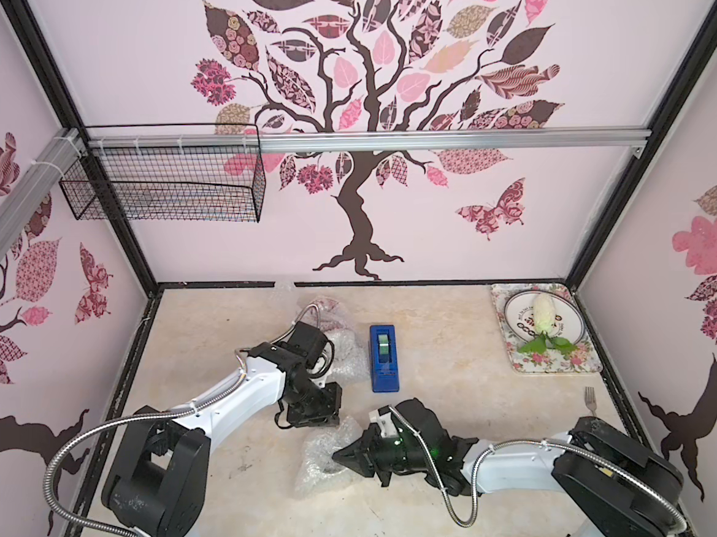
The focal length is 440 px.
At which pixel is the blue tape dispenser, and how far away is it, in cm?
(385, 362), 100.1 cm
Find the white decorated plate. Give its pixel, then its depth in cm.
(569, 322), 113.1 cm
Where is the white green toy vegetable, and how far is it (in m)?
(543, 304), 1.126 m
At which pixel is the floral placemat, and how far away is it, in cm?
(546, 331), 108.7 cm
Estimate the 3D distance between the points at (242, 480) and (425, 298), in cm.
65.2
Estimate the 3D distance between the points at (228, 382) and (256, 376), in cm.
4.1
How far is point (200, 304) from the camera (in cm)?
120.5
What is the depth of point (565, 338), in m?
1.09
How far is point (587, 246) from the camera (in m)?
1.17
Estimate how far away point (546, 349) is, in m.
1.06
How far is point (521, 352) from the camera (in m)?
1.06
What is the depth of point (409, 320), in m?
1.15
